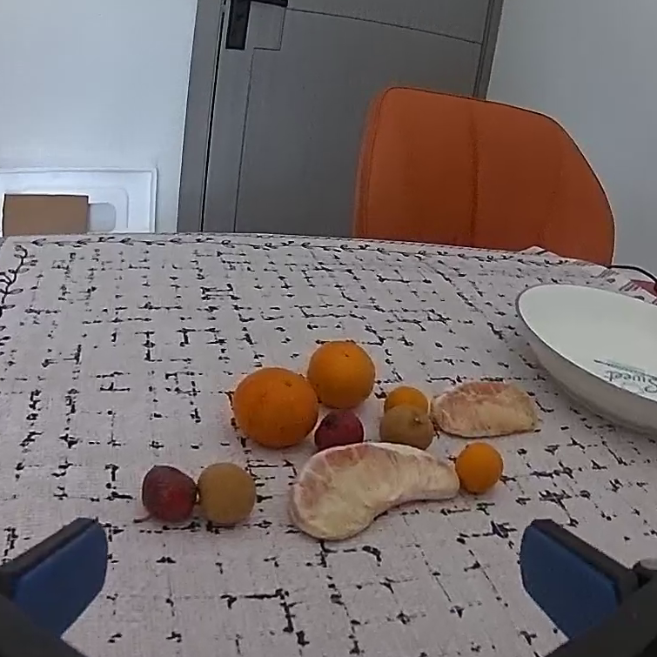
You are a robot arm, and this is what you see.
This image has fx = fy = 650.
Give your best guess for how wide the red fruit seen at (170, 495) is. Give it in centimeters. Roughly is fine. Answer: The span of the red fruit seen at (170, 495) from edge to edge is 2 cm.
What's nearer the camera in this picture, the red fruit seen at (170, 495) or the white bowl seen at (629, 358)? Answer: Looking at the red fruit seen at (170, 495) and the white bowl seen at (629, 358), what sits nearer the lens is the red fruit.
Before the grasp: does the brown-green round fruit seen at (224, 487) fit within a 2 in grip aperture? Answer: yes
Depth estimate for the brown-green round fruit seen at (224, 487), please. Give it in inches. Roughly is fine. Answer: The brown-green round fruit seen at (224, 487) is at a depth of 11 in.
